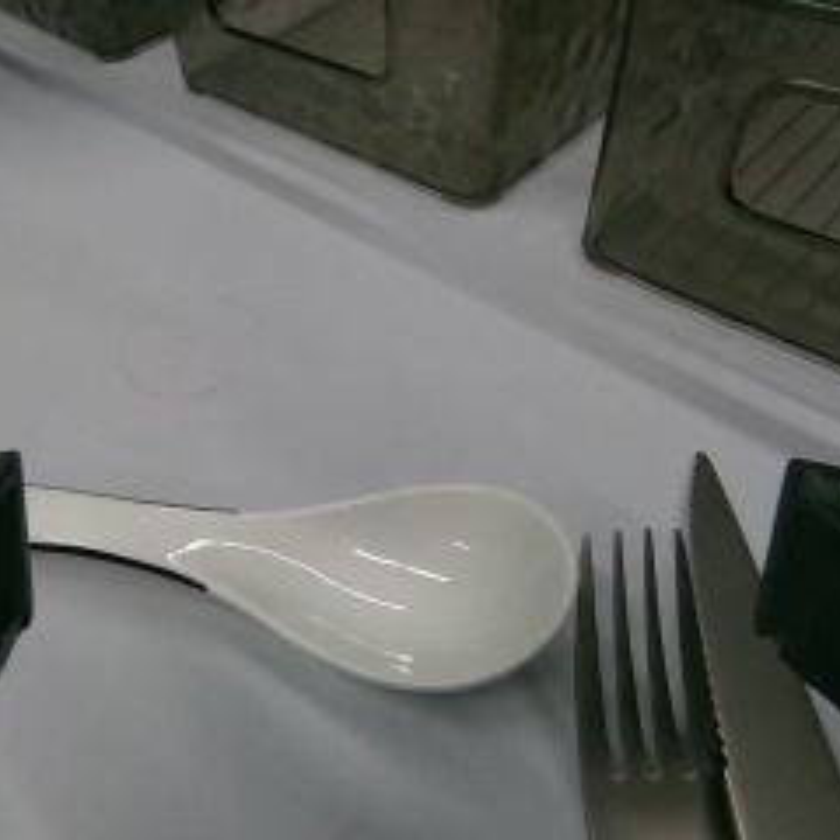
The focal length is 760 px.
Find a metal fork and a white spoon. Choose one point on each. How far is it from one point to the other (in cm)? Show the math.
Metal fork: at (652, 789), depth ≈ 12.4 cm
White spoon: at (414, 582), depth ≈ 14.7 cm
Difference across the image ≈ 4.6 cm
Depth difference = 14.7 − 12.4 = 2.3 cm
Distance = √(difference across the image² + depth difference²) = √(4.6² + 2.3²) = 5.1 cm
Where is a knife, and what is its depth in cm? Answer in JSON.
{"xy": [785, 785], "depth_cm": 12.1}
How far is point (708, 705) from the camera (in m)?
0.130
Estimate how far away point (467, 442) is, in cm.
17.7
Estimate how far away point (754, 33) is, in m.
0.151
